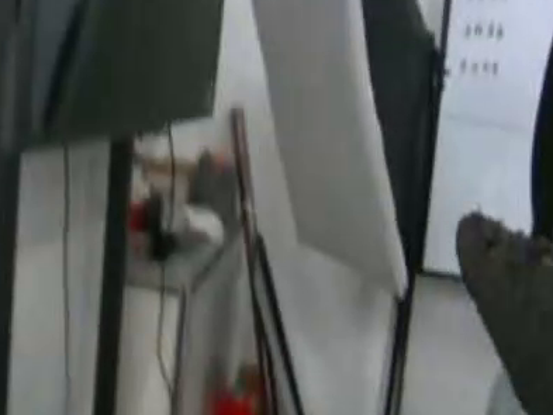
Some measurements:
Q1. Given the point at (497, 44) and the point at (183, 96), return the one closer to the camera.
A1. the point at (183, 96)

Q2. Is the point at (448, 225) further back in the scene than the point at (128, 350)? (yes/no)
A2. yes

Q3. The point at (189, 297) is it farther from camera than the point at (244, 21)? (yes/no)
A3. no

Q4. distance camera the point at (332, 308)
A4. approx. 2.94 m

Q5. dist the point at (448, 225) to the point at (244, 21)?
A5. approx. 0.98 m

